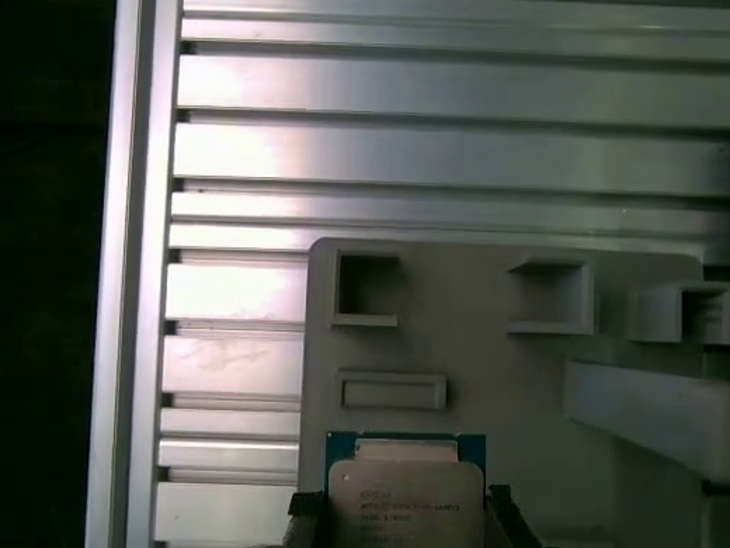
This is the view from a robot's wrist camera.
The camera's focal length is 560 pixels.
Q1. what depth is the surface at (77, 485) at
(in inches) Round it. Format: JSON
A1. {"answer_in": 44}

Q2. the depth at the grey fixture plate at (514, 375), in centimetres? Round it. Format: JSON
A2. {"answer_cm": 30}

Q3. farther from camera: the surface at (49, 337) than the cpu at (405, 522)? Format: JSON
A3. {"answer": true}

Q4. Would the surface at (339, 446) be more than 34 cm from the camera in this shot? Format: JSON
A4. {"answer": false}

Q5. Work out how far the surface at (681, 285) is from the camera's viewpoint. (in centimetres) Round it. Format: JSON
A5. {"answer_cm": 26}

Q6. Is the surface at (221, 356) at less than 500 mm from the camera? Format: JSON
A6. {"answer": true}

